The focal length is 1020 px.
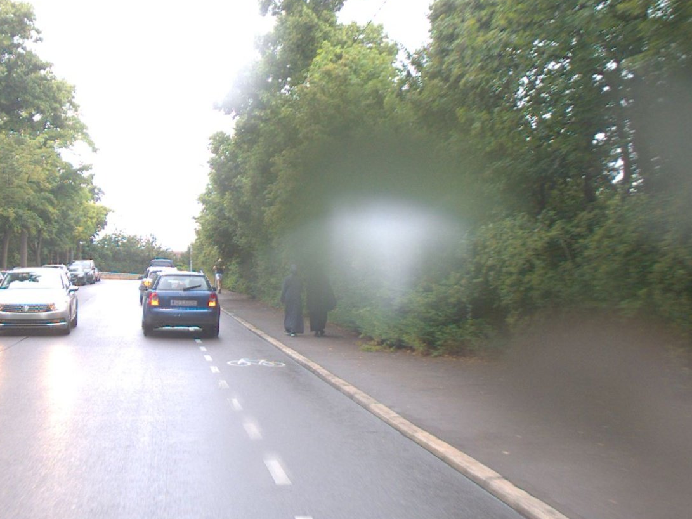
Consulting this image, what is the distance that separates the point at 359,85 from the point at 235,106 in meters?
6.46

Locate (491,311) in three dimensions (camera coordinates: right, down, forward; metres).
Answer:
(2.66, 0.92, 19.11)

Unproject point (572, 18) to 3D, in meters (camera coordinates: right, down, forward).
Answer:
(2.82, -2.87, 13.12)

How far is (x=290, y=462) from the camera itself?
8.49 m

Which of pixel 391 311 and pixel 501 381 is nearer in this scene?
pixel 501 381

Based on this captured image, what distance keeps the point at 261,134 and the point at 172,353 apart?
51.0ft

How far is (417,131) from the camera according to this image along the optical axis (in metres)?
21.6

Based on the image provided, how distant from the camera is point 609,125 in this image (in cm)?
1616

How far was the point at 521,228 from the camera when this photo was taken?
15310 mm

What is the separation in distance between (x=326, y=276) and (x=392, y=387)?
1020 cm

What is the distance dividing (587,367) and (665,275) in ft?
7.47

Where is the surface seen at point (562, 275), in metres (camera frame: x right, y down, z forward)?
(3.08, 0.22, 14.95)

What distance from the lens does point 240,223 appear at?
4198cm

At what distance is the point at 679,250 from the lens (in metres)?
12.9

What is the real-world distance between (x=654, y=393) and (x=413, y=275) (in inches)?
284

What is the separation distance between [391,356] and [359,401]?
5518 mm

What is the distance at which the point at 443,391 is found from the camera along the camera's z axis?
12.9 m

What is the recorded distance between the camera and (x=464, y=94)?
18006mm

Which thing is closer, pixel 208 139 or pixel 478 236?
pixel 478 236

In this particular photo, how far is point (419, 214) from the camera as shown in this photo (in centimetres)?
2358

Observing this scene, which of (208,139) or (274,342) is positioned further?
(208,139)

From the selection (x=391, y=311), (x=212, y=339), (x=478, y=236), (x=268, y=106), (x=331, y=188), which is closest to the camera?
(x=478, y=236)

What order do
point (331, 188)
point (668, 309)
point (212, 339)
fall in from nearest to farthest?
point (668, 309) < point (212, 339) < point (331, 188)
